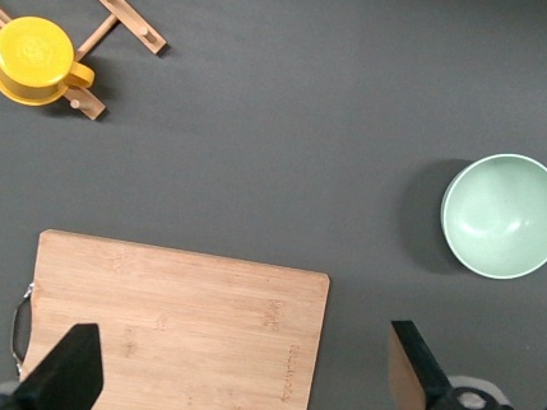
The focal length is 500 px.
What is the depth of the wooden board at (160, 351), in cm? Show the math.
True span ≈ 32.6 cm
Endpoints: (32, 331), (312, 375)
Span in pixels = √((312 - 32)² + (375 - 331)²) = 283 px
Depth = focal length × true span / span in pixels = 500 × 32.6 / 283 = 57.6 cm
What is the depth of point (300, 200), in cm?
57.4
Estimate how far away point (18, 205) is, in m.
0.57
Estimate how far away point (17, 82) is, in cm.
44.9
